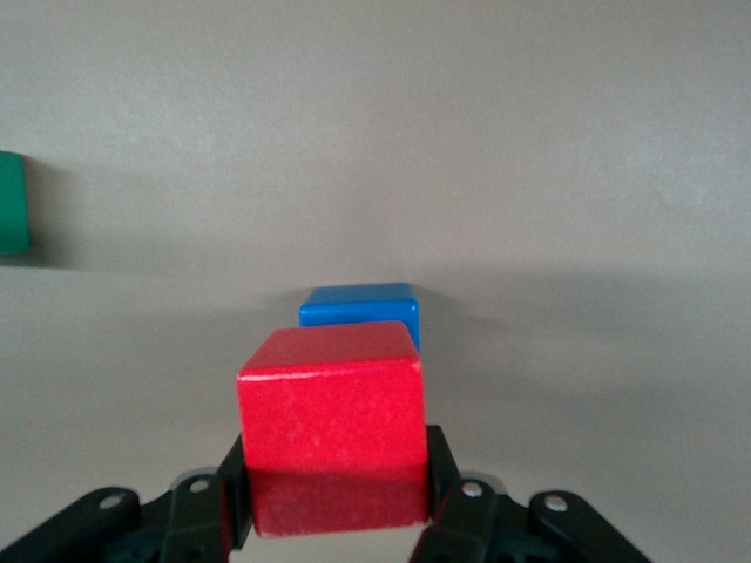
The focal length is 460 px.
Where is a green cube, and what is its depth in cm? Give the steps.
Position in the image: (14, 217)
Edges: (14, 154), (14, 252)
Span in pixels = 252 - 154 = 98 px
Physical span ≈ 4.9 cm
Depth = focal length × physical span / span in pixels = 460 × 4.9 / 98 = 23.0 cm
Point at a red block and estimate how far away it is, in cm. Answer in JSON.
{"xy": [332, 401], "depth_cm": 11.9}
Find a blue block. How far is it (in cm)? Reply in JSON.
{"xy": [371, 302], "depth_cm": 19.0}
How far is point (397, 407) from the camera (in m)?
0.12
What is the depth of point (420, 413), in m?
0.12
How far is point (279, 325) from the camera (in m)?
0.24
